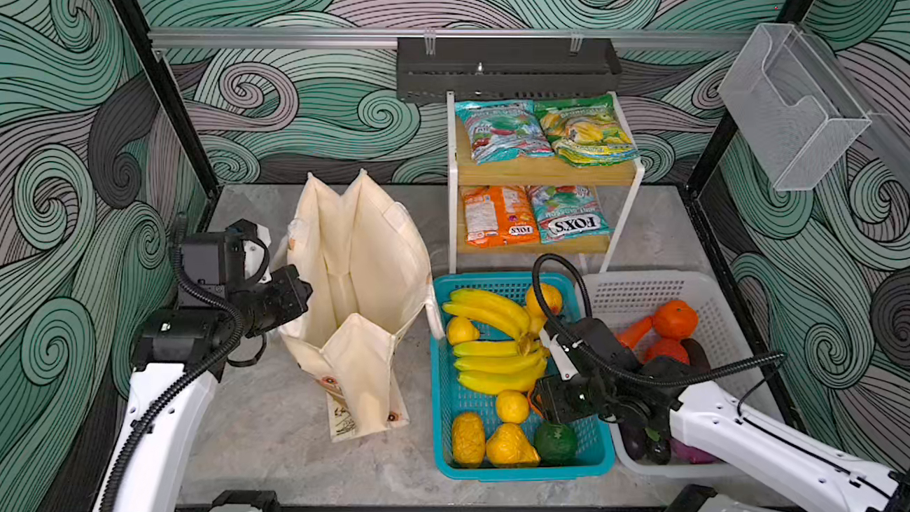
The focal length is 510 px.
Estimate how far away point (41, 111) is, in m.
0.737
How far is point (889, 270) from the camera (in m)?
0.761
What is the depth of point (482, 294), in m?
0.949
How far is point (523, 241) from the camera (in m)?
0.915
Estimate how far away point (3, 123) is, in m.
0.671
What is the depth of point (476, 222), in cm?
93.0
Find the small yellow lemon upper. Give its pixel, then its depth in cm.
(460, 330), 93.3 cm
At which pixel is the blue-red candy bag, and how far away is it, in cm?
(495, 131), 79.3 cm
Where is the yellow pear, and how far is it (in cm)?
(509, 447), 78.6 cm
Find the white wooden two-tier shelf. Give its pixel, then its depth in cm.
(527, 171), 79.0 cm
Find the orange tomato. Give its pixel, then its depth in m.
(675, 320), 0.933 m
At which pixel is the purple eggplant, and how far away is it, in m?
(632, 433), 0.783 m
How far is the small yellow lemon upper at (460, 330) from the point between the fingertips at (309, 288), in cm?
31.2
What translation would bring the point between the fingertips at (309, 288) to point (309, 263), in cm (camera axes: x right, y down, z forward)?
-0.5, -3.6, 2.2
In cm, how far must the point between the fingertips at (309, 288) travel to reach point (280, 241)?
8.2
